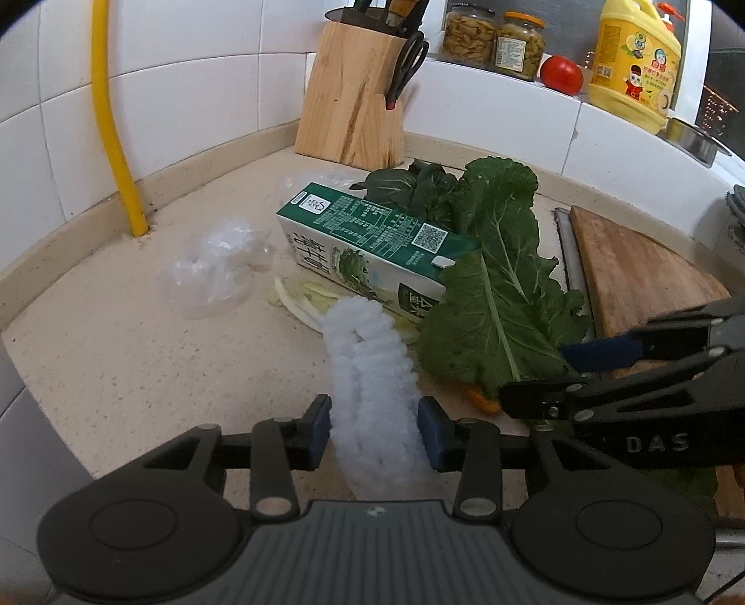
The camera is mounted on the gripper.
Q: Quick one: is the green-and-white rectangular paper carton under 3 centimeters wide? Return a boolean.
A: False
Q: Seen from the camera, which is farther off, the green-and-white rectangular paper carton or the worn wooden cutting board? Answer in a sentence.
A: I think the worn wooden cutting board.
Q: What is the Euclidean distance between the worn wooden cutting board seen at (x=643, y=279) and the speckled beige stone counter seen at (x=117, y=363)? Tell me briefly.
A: Estimated: 45.8 centimeters.
